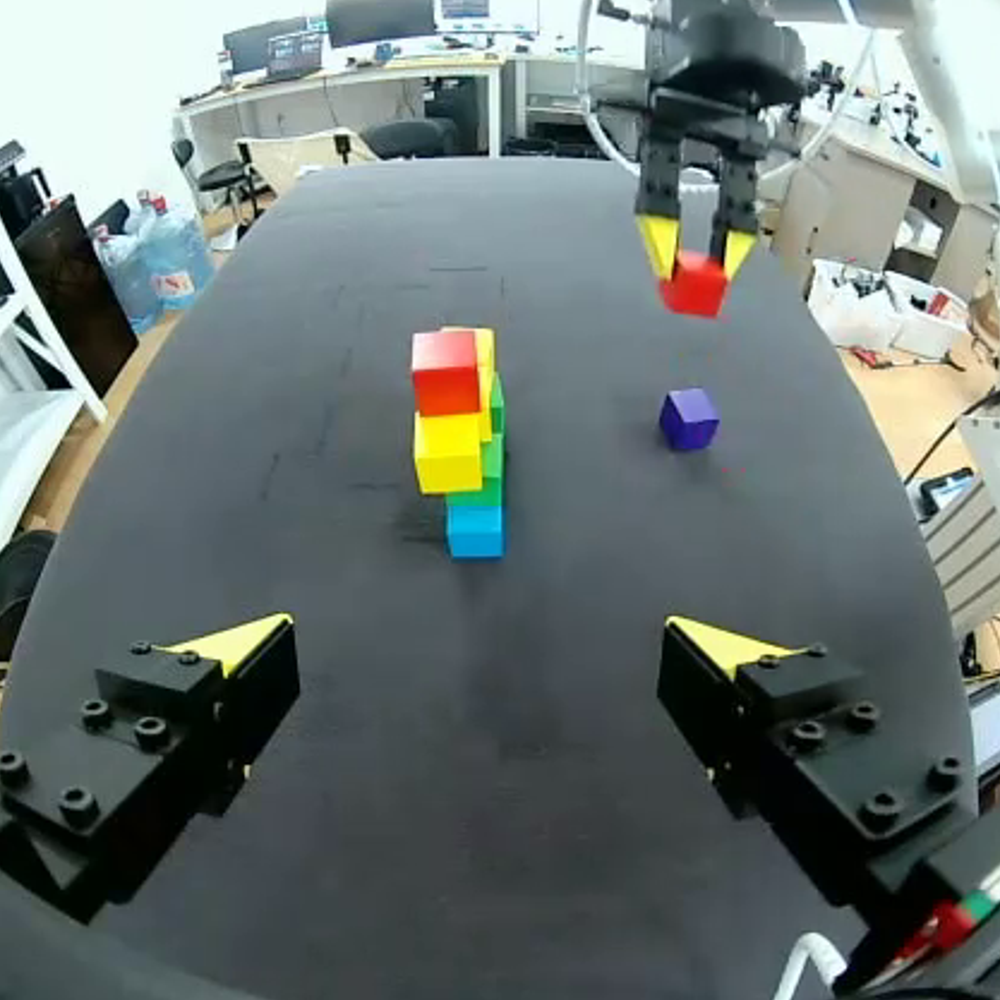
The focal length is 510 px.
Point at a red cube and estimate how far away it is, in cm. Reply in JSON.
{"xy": [444, 358], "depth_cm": 22.8}
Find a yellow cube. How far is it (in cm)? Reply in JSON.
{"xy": [444, 452], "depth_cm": 23.1}
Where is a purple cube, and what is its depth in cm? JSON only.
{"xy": [689, 418], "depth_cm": 31.7}
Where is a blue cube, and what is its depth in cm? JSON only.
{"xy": [478, 535], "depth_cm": 27.5}
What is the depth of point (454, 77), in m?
1.959
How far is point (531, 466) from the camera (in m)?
0.334
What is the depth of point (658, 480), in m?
0.323
